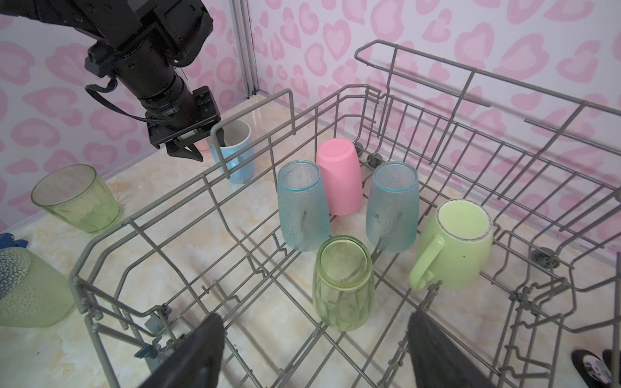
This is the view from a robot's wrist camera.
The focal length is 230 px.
> Could you estimate how far the green mug @ 455,249 is from the camera?
26.8 cm
> Could you estimate how far the pink cup @ 339,181 is from the camera?
35.8 cm
> Could you estimate how far the short green tumbler @ 77,199 is from the camera?
35.8 cm
> Could you estimate how far pixel 434,265 is from the camera?
29.7 cm
> Could you estimate how far pixel 342,291 is from the camera?
24.7 cm
> Could you estimate how far pixel 360,380 is from the camera?
29.9 cm
